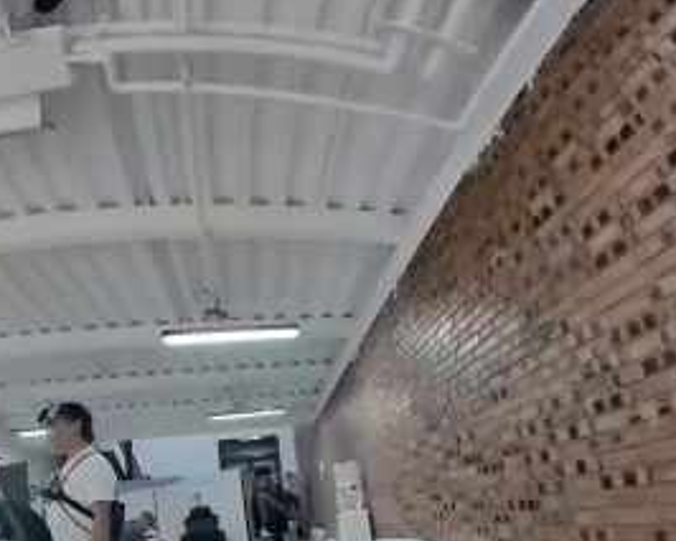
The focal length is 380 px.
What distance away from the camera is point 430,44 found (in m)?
1.619

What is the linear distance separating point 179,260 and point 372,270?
156.3cm

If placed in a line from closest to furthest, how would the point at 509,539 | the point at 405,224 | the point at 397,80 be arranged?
the point at 509,539 → the point at 397,80 → the point at 405,224

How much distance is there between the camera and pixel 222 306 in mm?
3672

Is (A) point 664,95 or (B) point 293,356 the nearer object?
(A) point 664,95

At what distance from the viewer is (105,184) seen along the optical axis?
7.511 feet

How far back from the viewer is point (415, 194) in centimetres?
267.3

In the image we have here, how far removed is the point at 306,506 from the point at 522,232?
529.0 centimetres

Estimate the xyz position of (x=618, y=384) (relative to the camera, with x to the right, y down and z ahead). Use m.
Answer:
(0.805, 0.295, 0.878)

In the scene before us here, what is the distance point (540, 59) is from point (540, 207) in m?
0.611

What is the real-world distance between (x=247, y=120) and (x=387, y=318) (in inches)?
65.59

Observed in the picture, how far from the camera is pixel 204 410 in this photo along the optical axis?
5.003m

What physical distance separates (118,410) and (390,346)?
4.120 meters

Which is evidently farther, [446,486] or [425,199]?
[425,199]

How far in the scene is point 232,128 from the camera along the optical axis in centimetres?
213.2

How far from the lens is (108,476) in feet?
5.359

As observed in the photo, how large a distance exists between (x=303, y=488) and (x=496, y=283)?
15.737 feet

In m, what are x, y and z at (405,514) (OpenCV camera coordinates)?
(0.441, 1.782, 2.404)

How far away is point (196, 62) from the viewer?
5.862 ft

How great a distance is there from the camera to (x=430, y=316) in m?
2.187

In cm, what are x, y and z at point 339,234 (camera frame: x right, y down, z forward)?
(0.7, -24.2, 269.2)

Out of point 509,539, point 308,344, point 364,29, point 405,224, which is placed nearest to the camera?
point 509,539

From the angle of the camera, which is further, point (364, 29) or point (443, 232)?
point (443, 232)
